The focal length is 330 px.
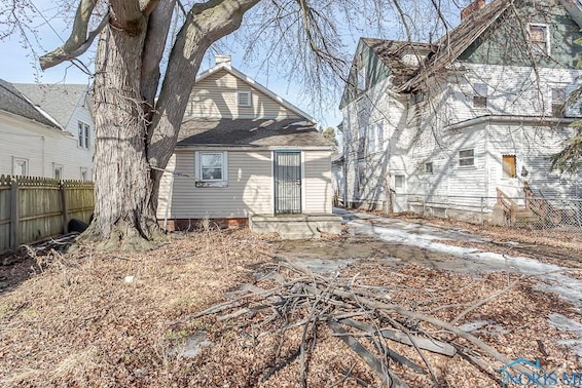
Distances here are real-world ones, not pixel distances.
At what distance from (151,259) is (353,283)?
3.70 m

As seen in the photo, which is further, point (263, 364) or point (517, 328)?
point (517, 328)

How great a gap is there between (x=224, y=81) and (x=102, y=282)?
11.0m

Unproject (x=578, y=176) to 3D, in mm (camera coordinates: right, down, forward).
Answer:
(12111, -769, 14305)

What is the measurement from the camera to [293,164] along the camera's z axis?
12.4 meters

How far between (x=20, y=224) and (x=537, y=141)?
17.8 m

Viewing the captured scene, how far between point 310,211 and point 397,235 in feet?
10.6

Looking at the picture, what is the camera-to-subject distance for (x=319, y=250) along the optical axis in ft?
26.7

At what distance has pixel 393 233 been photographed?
1126 cm

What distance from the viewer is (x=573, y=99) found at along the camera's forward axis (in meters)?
11.9

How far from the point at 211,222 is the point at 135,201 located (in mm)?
4913

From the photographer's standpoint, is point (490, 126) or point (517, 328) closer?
point (517, 328)

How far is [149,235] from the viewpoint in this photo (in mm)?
7215

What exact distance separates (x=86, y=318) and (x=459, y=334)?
12.6ft

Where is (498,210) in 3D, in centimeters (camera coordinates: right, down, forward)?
(799, 65, 1304)

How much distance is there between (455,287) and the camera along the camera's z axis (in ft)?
16.1

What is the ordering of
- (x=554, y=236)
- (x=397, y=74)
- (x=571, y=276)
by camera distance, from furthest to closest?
(x=397, y=74), (x=554, y=236), (x=571, y=276)

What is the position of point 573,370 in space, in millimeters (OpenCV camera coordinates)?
(2417, 1511, 2936)

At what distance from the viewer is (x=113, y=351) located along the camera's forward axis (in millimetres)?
2975

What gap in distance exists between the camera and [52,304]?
3.98 meters

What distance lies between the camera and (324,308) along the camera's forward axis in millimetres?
3626

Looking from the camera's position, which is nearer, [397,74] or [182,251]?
[182,251]

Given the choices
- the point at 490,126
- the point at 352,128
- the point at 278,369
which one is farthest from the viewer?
the point at 352,128
